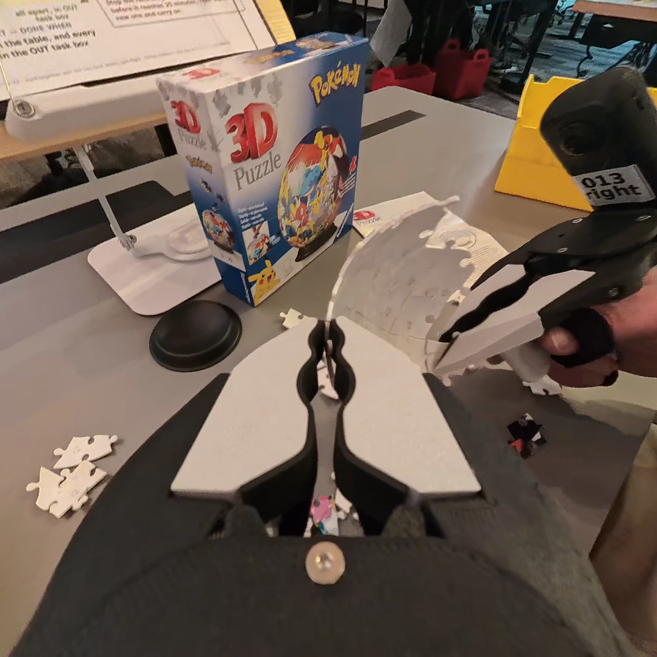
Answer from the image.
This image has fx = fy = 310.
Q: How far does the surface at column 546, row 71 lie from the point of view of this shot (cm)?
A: 352.2 cm from the camera.
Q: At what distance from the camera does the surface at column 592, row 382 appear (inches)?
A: About 9.1 in from the camera.
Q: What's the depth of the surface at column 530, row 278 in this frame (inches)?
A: Roughly 9.0 in.
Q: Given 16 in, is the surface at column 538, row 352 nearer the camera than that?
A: Yes.
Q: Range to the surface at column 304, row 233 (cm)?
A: Estimated at 36.1 cm.
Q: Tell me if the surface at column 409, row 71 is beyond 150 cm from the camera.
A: Yes.
